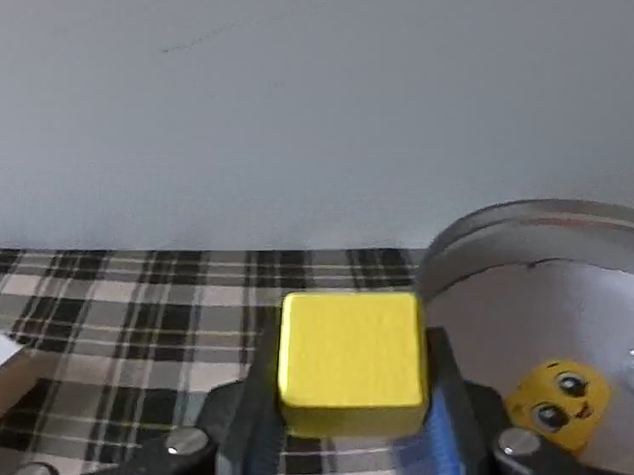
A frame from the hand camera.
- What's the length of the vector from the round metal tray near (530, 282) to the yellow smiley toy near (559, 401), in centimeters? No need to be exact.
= 13
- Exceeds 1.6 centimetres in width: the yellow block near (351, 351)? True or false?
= True
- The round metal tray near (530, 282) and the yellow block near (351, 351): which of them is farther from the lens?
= round metal tray
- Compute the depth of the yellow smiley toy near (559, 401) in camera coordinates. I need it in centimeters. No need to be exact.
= 20
